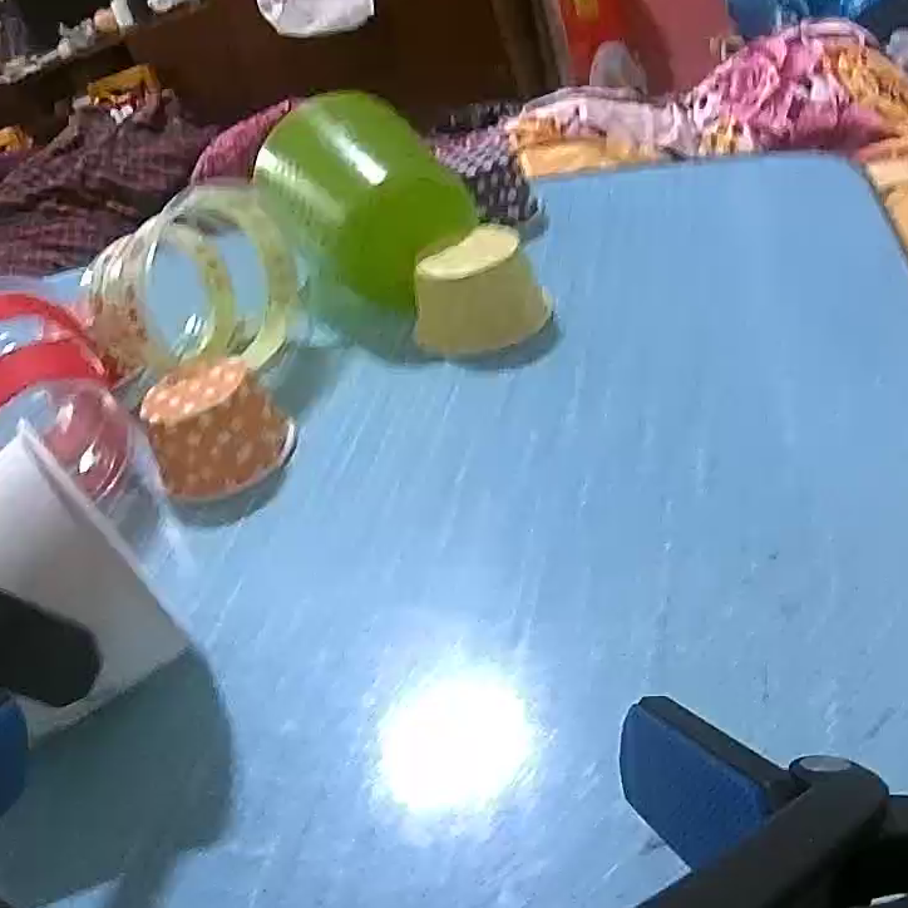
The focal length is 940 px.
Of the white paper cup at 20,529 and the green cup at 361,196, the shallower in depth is the white paper cup.
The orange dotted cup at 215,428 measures 40 millimetres across.
